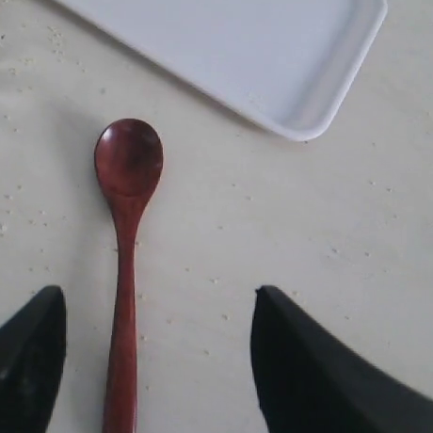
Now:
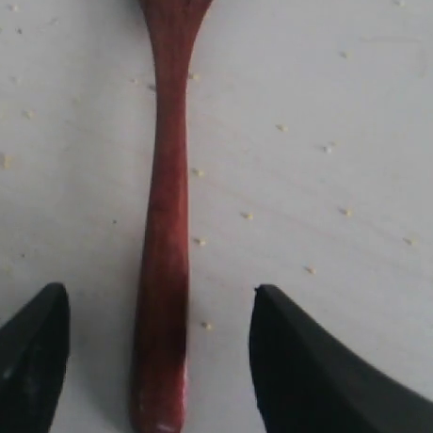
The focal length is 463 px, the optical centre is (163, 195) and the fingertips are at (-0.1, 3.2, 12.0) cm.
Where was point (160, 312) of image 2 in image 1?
[120, 377]
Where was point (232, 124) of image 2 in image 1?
[161, 268]
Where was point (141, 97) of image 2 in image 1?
[110, 255]
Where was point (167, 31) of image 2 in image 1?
[123, 220]
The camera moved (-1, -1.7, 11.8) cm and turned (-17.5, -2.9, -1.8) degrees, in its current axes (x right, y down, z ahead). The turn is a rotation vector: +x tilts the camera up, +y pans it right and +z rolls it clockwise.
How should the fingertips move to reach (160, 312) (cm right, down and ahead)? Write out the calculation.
In image 1: (120, 377)
Lens distortion: small
Corrected for the turn = (120, 377) rotated by (17.5, 2.9, 1.8) degrees = (143, 226)
Shift in y = 226 - 312 = -86 px
Pixels from centre = 226 - 195 = 31 px
Depth = (focal length * move down - pixels from centre * move ahead) / shift = (463 * (-1.7) - 31 * 11.8) / (-86) = (-787.1 - 365.8) / (-86) = -1152.9 / (-86) = 13.4 cm
Right of the camera = (x - centre x) * depth / focal length = (160 - 163) * 13.4 / 463 = -0.1 cm
Down from the camera = (y - centre y) * depth / focal length = (312 - 195) * 13.4 / 463 = 3.4 cm
From the fingertips = (right, down, depth) - fingertips = (-0.1, 3.4, 13.4) - (-0.1, 3.2, 12.0) = (0.0, 0.2, 1.4) cm
Would closing now pinch that exact spot? maybe
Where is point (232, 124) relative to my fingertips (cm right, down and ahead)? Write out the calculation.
In image 1: (161, 268)
Lens distortion: small
Corrected for the turn = (161, 268) rotated by (17.5, 2.9, 1.8) degrees = (185, 126)
Shift in x = 185 - 232 = -47 px
Pixels from centre = 185 - 163 = 22 px
Depth = (focal length * move right - pixels from centre * move ahead) / shift = (463 * (-1) - 22 * 11.8) / (-47) = (-463 - 259.6) / (-47) = -722.6 / (-47) = 15.4 cm
Right of the camera = (x - centre x) * depth / focal length = (232 - 163) * 15.4 / 463 = 2.3 cm
Down from the camera = (y - centre y) * depth / focal length = (124 - 195) * 15.4 / 463 = -2.4 cm
From the fingertips = (right, down, depth) - fingertips = (2.3, -2.4, 15.4) - (-0.1, 3.2, 12.0) = (2.4, -5.6, 3.4) cm
Would closing now pinch that exact spot? no
